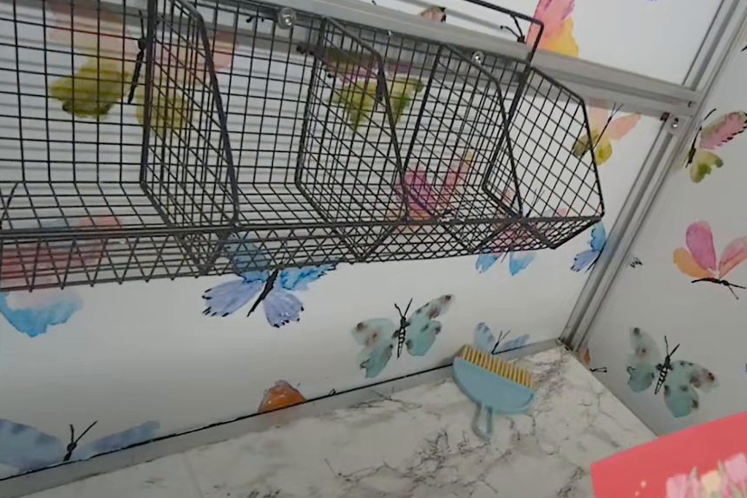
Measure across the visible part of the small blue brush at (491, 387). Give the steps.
Physical size ≈ 10.8 cm
Edges: (461, 349), (511, 413)
Size in the image = √((511 - 461)² + (413 - 349)²) = 81 px
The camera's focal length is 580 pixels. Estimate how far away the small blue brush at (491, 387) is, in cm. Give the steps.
Depth = focal length × physical size / size in the image = 580 × 10.8 / 81 = 77.3 cm
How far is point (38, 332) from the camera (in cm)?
41.9
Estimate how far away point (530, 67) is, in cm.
55.2
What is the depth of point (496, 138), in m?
0.586
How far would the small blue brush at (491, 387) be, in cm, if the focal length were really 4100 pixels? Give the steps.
Depth = focal length × physical size / size in the image = 4100 × 10.8 / 81 = 546.7 cm
